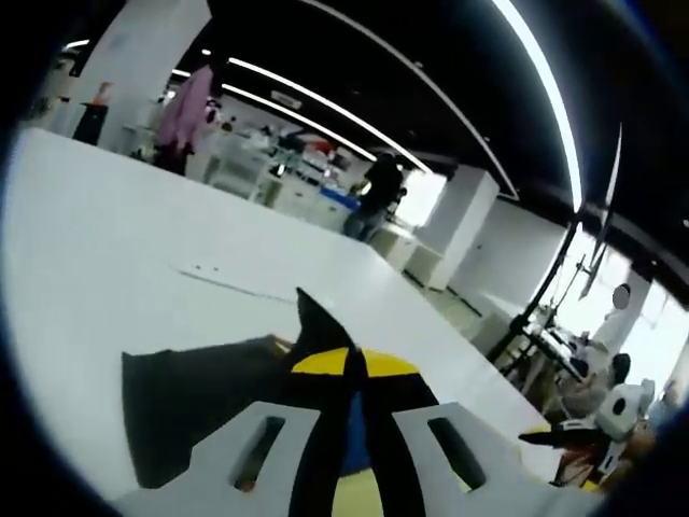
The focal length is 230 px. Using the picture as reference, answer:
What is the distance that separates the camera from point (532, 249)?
3641mm

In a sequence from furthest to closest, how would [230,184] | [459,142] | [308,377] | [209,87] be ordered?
[459,142]
[230,184]
[209,87]
[308,377]

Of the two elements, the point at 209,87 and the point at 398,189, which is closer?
the point at 209,87

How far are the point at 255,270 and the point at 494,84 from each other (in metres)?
2.881

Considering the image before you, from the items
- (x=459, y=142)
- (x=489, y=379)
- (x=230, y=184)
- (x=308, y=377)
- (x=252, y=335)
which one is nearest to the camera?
(x=308, y=377)

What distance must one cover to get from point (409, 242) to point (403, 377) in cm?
310.5

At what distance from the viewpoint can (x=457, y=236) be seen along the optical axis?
410.1 centimetres

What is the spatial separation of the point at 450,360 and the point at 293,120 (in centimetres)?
666.3

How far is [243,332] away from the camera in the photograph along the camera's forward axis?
10.45 inches

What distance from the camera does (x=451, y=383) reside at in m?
0.366

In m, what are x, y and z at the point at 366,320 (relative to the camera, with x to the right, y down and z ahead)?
(0.026, 0.140, 0.462)

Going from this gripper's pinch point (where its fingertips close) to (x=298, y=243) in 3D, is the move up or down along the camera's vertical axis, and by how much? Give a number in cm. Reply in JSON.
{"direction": "up", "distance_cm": 7.8}

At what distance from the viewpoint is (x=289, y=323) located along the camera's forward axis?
335 mm

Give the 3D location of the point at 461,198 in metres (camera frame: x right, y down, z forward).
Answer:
(2.148, -1.093, 4.144)

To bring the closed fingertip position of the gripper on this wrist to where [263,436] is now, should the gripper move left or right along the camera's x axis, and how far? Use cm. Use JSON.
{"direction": "left", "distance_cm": 2.3}

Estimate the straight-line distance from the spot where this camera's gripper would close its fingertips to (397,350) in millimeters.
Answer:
325

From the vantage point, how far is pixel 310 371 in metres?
0.084

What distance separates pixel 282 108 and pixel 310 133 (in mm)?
1118

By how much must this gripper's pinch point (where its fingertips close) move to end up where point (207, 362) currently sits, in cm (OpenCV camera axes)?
(-15.5, 6.6, 6.2)

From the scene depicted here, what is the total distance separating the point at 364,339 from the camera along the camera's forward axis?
0.393 meters

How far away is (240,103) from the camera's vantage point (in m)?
4.724

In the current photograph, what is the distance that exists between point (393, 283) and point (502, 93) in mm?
2659

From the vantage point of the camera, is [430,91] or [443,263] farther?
[443,263]

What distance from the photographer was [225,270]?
36.1 cm

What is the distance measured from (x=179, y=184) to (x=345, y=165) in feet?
17.385

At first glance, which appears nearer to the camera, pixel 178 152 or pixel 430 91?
pixel 178 152

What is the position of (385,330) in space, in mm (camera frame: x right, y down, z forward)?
(67, 163, 463)
